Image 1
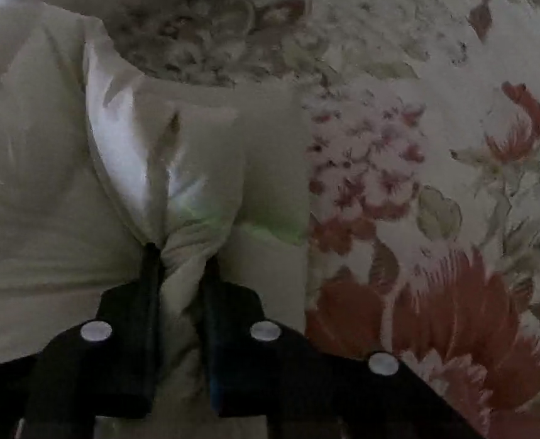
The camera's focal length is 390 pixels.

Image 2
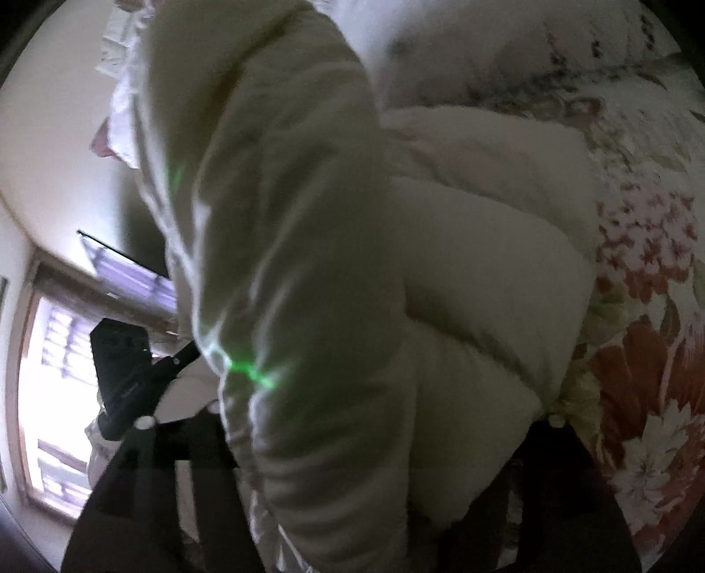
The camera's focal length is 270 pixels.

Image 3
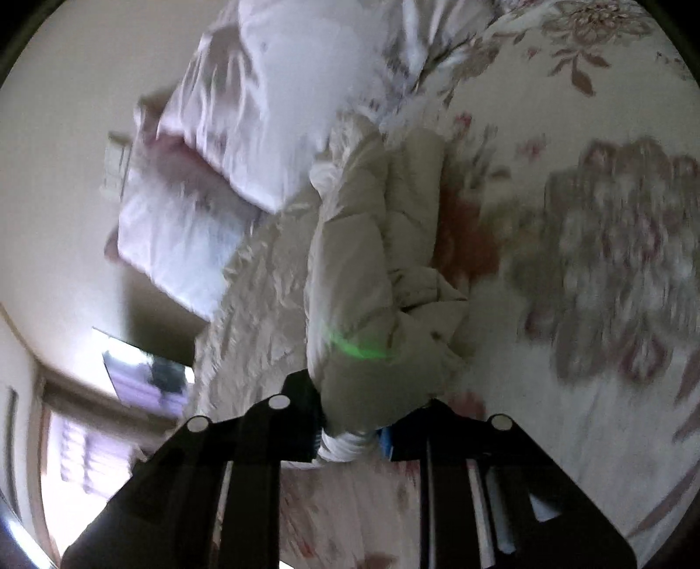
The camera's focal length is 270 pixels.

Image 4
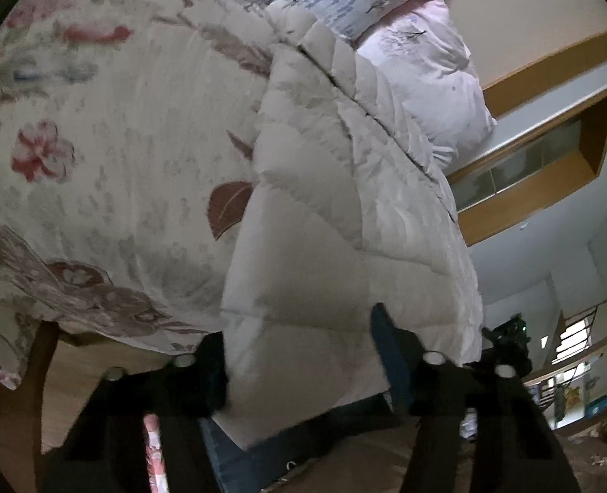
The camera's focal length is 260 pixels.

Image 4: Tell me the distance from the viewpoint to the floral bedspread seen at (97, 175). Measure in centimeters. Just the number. 6.0
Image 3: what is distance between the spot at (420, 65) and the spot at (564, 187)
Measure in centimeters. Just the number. 27.2
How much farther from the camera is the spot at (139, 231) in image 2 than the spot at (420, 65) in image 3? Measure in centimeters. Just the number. 37.7
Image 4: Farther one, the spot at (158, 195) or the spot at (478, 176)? spot at (478, 176)
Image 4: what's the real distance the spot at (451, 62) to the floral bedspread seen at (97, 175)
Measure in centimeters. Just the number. 73.9
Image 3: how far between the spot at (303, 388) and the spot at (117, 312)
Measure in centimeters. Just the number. 103.9
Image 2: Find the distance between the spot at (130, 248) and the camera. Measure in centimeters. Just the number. 64.3
